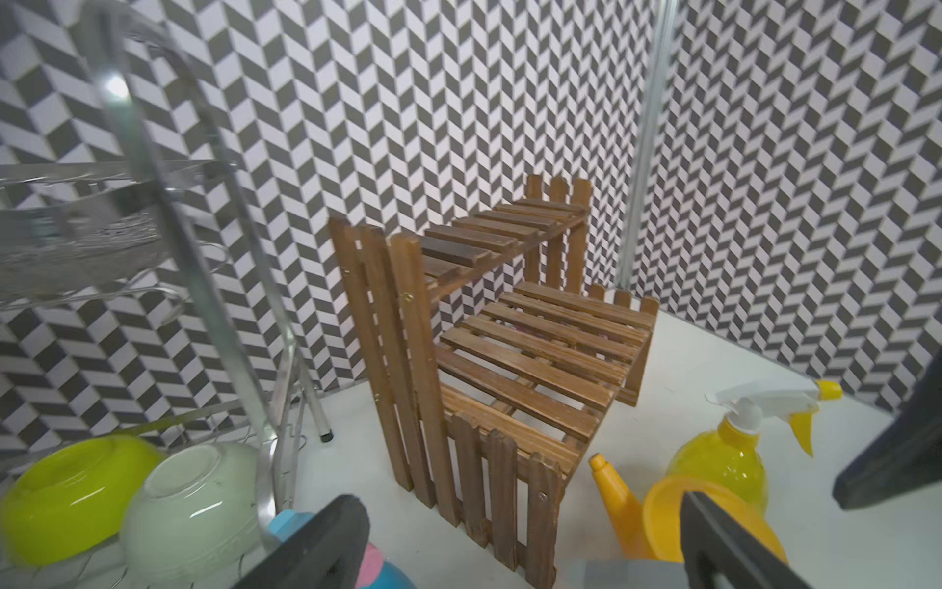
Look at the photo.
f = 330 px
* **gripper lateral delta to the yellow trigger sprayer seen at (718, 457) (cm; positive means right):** +20.5
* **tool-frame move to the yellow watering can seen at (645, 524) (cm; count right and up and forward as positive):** (+11.6, -15.8, +9.0)
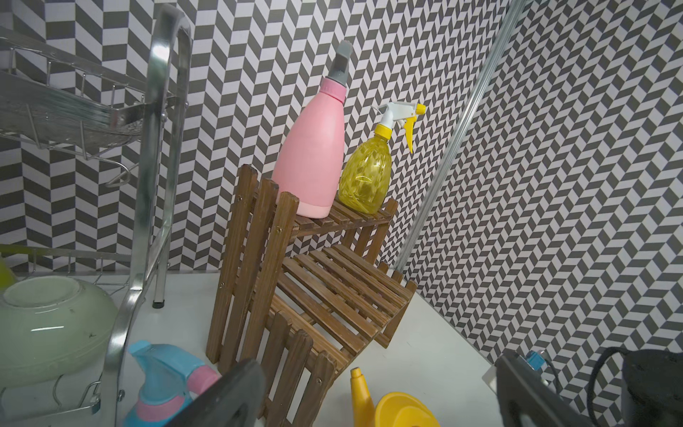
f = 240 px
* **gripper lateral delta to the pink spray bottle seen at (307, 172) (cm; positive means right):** -5.7
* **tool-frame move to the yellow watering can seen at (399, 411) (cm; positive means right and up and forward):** (+5.2, -23.2, +10.0)
